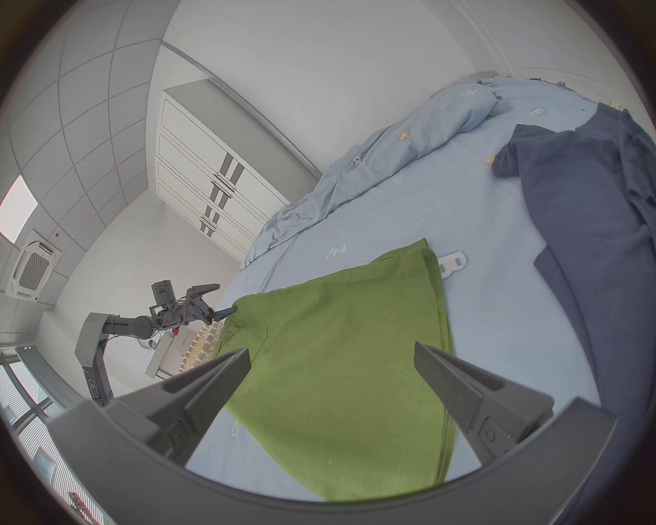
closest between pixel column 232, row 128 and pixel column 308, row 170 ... pixel column 232, row 128
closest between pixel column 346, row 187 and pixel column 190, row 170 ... pixel column 346, row 187
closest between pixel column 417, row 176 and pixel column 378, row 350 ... pixel column 378, row 350
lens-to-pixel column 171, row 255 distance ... 250.9 cm
